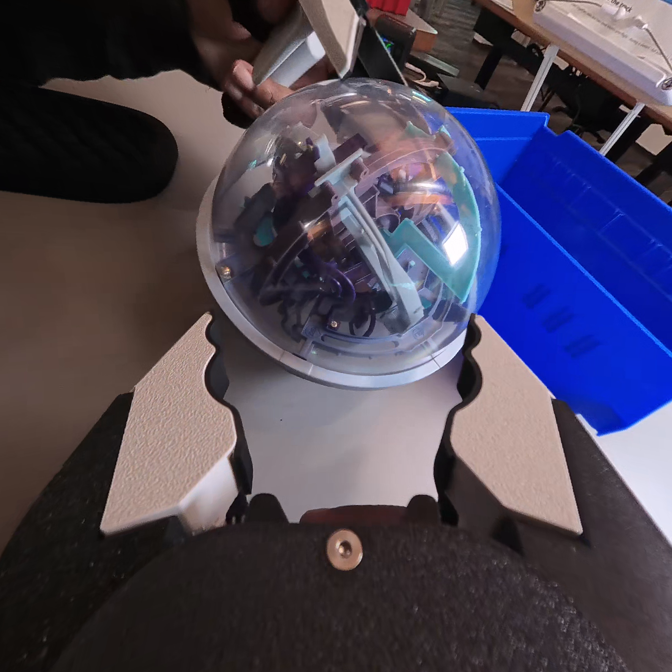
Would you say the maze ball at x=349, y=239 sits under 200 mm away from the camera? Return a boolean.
True
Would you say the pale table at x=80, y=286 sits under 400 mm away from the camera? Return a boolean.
True
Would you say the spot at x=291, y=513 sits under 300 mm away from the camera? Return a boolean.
True
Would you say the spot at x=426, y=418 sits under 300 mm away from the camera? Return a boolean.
True
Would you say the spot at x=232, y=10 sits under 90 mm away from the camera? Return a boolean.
False
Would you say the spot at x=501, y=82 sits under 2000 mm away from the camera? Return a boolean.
False
